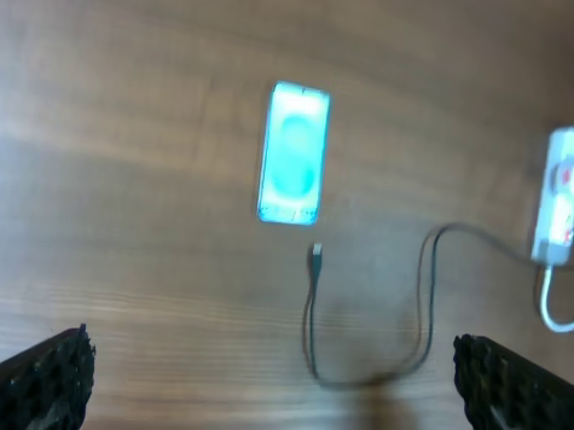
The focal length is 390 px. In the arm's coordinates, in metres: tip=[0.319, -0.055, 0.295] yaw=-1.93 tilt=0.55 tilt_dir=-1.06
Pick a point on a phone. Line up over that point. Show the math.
Phone: pixel (294, 155)
Spot straight below the gripper: (162, 233)
Gap right in the picture ≈ 0.139 m
Gap up in the picture ≈ 0.083 m
Picture right, in the arm's axes = (cos(yaw), sin(yaw)) = (cos(-1.93), sin(-1.93)) = (-0.352, -0.936)
Picture up, in the arm's axes = (-sin(yaw), cos(yaw)) = (0.936, -0.352)
Move = gap right * picture right + gap up * picture up = 0.139 * (-0.352, -0.936) + 0.083 * (0.936, -0.352) = (0.029, -0.159) m
Target = tip + move = (0.319, -0.055) + (0.029, -0.159) = (0.348, -0.214) m
Length of the move = sqrt(0.029^2 + (-0.159)^2) = 0.162 m
Already lined up (within 0.02 m)? 0.162 >= 0.02, so no
